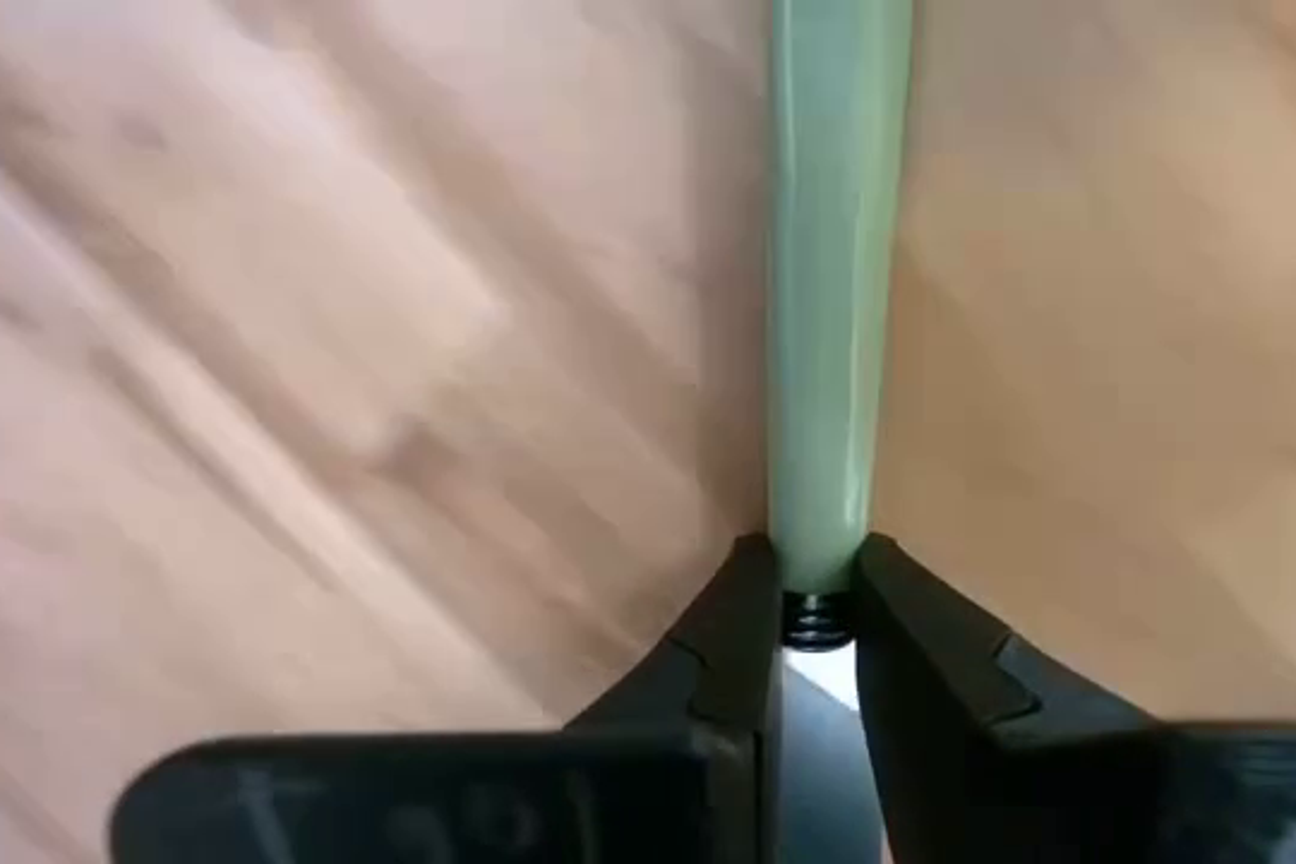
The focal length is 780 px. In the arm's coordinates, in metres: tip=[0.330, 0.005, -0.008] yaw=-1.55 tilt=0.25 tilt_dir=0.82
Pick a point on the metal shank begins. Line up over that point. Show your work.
Metal shank begins: at (805, 615)
Spot straight below the gripper: (825, 562)
Error right in the image ≈ -0.001 m
Error up in the image ≈ -0.003 m
Image right, in the arm's axes = (cos(yaw), sin(yaw)) = (cos(-1.55), sin(-1.55)) = (0.021, -1.000)
Image up, in the arm's axes = (-sin(yaw), cos(yaw)) = (1.000, 0.021)
Move = error right × image right + error up × image up = -0.001 × (0.021, -1.000) + (-0.003) × (1.000, 0.021) = (-0.003, 0.001) m
Target = tip + move = (0.330, 0.005) + (-0.003, 0.001) = (0.327, 0.006) m
Length of the move = √((-0.003)² + 0.001²) = 0.003 m
Lined up before moving (within 0.02 m)? 0.003 < 0.02, so yes
